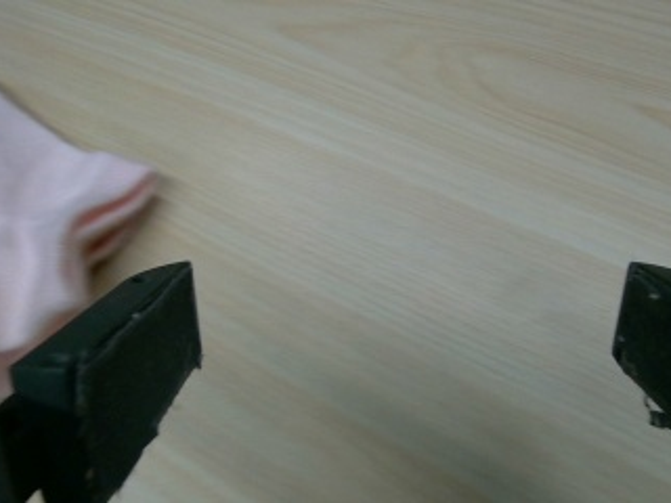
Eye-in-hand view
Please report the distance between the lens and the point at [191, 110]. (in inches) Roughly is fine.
Depth: 8 inches.
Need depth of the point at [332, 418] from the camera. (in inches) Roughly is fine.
Somewhere near 5 inches.
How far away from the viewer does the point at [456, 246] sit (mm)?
The depth is 150 millimetres.
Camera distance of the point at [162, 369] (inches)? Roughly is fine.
It's 3 inches away.
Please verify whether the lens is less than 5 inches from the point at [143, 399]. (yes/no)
yes
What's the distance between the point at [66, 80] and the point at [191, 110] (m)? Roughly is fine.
About 0.07 metres.
